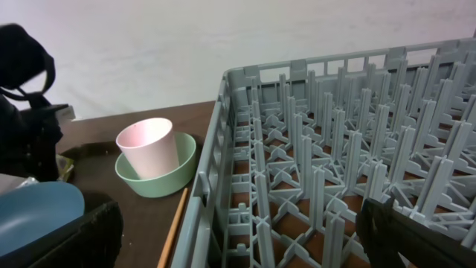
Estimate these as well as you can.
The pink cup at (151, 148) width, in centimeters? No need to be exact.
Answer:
Roughly 6 cm.
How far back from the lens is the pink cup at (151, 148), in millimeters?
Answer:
Roughly 301 mm.
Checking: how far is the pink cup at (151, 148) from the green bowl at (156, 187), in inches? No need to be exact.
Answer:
Roughly 2 in.
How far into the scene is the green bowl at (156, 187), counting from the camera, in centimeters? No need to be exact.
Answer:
Roughly 32 cm.
